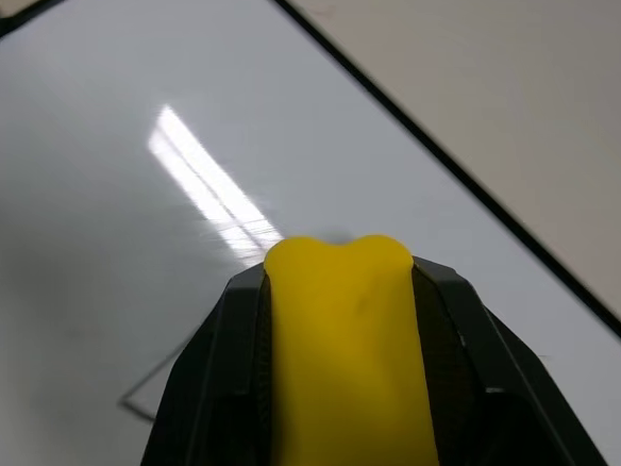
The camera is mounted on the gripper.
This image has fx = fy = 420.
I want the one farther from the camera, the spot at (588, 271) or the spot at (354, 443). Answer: the spot at (588, 271)
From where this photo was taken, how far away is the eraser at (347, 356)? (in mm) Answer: roughly 81 millimeters
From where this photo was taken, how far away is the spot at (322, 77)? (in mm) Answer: roughly 127 millimeters
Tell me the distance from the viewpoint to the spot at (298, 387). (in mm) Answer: roughly 78 millimeters
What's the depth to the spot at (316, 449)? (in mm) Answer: roughly 73 millimeters
